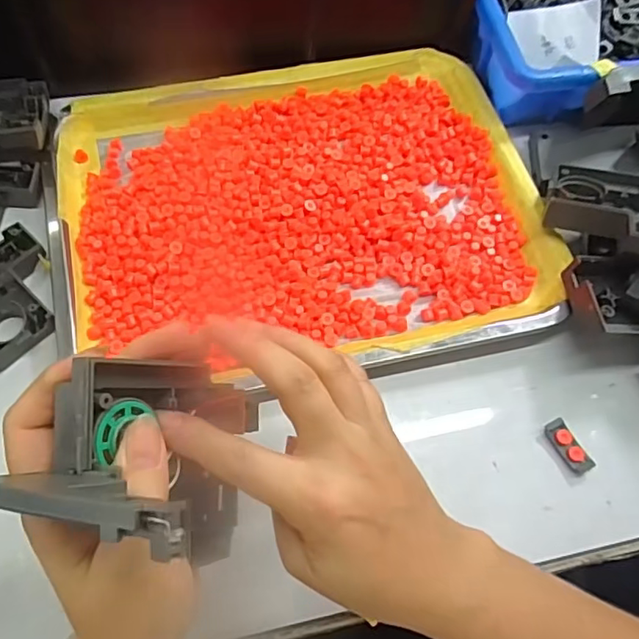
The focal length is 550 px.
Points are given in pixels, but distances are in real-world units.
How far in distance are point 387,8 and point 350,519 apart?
0.405m

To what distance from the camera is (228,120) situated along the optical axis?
44.0cm

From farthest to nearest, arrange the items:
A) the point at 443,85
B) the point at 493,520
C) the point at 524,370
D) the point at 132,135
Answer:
the point at 443,85 > the point at 132,135 > the point at 524,370 > the point at 493,520

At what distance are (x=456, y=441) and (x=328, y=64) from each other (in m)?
0.315

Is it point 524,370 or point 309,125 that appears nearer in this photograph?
point 524,370

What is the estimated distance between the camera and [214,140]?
0.423m

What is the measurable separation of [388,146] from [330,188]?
6.4cm

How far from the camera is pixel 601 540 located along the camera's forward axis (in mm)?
349

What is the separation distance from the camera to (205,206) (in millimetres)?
394

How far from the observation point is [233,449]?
21.0 cm

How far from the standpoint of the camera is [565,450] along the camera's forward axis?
1.187 ft

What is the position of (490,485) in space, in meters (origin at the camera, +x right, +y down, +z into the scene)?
(0.107, 0.105, 0.357)

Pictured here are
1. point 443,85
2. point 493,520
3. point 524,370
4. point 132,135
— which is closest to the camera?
point 493,520

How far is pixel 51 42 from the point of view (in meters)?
0.405

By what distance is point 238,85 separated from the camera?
0.445 metres

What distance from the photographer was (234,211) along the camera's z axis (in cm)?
39.6

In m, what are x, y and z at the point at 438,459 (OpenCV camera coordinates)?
(0.076, 0.091, 0.363)

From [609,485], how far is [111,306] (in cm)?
34.2

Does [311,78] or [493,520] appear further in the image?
[311,78]

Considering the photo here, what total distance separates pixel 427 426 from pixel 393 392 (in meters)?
0.031

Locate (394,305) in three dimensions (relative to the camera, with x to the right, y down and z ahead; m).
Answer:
(0.051, -0.009, 0.390)

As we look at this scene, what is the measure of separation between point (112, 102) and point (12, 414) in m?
0.317

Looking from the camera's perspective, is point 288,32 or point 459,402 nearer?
point 459,402
